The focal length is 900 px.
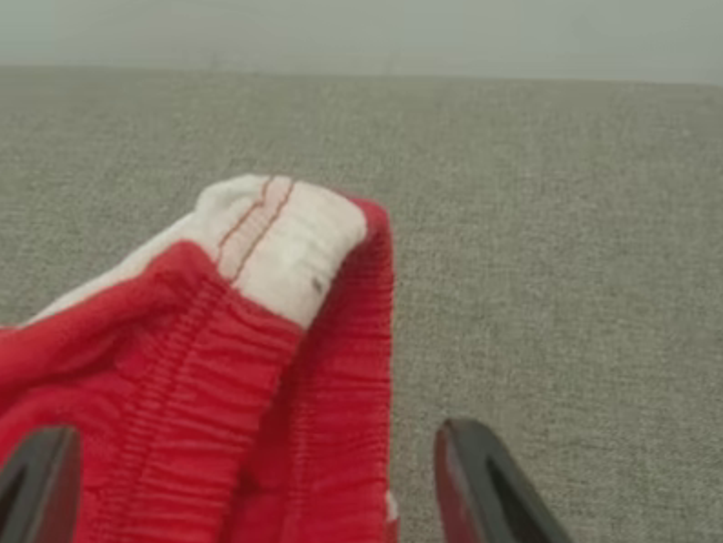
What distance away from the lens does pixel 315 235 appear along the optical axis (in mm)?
131

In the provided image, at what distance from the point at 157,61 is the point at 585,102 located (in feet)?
0.917

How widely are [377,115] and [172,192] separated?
8.4cm

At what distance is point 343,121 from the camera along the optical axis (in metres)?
0.312

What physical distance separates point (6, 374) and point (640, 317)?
0.496 ft

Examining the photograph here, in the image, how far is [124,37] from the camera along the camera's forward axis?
519 millimetres

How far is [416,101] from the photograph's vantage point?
1.071 feet

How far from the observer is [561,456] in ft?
0.612

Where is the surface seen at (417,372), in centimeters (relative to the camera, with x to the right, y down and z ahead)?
(1.3, 2.3, 20.6)

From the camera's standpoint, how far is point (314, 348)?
137 mm

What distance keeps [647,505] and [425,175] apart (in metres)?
0.133

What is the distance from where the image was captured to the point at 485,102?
328 mm

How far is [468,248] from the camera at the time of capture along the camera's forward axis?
0.245 metres

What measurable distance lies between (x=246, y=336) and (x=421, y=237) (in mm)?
131

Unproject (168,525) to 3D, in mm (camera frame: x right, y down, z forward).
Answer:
(-26, 34, 115)

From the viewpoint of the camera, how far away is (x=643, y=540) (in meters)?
0.170

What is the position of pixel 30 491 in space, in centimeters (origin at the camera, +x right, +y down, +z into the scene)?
(-3.5, 2.3, 9.1)
